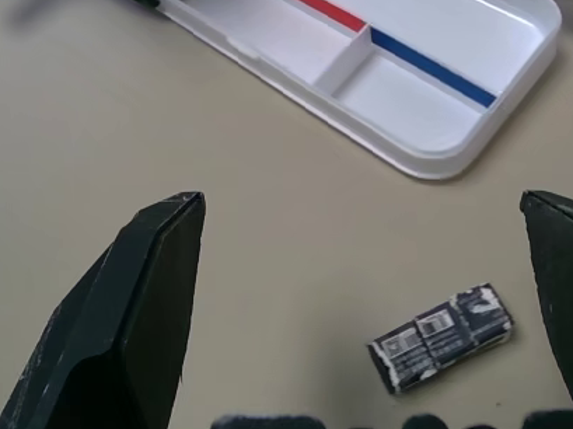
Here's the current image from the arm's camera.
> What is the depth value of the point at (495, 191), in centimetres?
19.0 cm
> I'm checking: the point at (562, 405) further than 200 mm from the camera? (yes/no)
no
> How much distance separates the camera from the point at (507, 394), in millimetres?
161 mm
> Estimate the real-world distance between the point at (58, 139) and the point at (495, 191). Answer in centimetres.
17.9 cm
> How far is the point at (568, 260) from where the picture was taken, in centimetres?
9.7 cm
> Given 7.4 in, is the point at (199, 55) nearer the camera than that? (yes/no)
no
